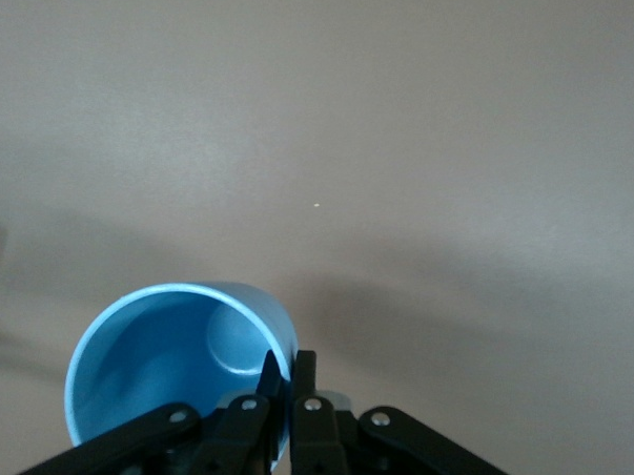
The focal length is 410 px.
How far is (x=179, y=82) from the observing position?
13.75 inches

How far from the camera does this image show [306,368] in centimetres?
14.6

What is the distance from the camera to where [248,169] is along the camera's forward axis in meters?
0.356

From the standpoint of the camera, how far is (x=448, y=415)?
37.6 centimetres

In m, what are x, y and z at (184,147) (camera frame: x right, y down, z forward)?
(-0.116, -0.078, 0.354)

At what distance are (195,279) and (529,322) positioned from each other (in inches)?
12.01

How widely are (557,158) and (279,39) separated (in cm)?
26.4

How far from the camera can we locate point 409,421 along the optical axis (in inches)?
4.38

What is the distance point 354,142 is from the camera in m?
0.354

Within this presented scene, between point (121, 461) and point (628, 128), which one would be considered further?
point (628, 128)

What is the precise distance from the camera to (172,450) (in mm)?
105

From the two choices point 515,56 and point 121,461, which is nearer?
point 121,461

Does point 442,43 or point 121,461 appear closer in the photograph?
point 121,461

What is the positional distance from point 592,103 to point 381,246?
0.730ft

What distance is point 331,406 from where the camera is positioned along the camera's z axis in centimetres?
12.0

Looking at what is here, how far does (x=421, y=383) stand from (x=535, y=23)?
332 millimetres

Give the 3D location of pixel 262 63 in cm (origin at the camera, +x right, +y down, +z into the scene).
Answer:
(-4.7, -14.9, 34.8)
